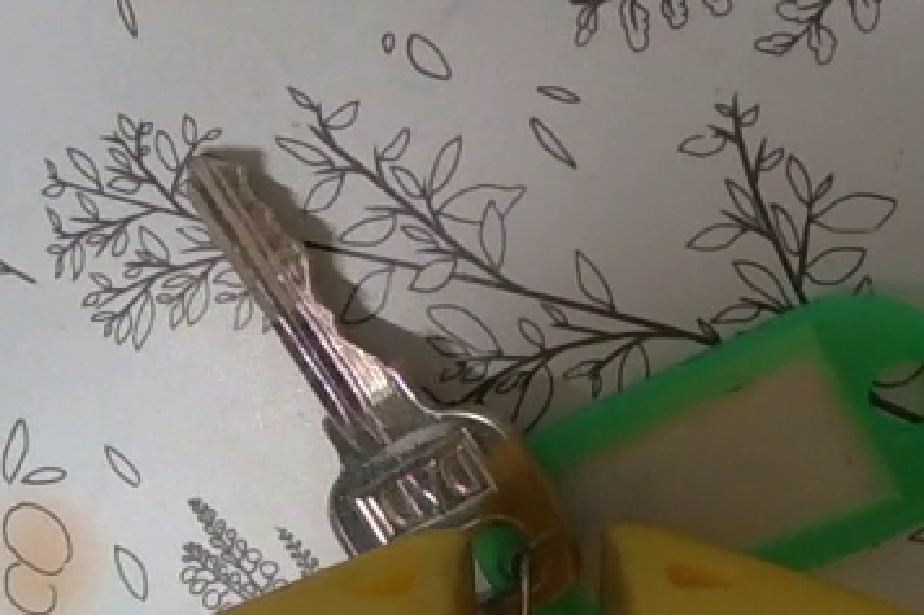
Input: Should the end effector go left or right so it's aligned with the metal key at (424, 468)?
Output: Left.
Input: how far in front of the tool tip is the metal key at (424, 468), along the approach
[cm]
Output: 0.9 cm.
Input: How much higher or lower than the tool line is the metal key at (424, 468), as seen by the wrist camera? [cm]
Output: Up by 0.5 cm.
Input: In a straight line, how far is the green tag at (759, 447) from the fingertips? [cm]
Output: 2.3 cm.
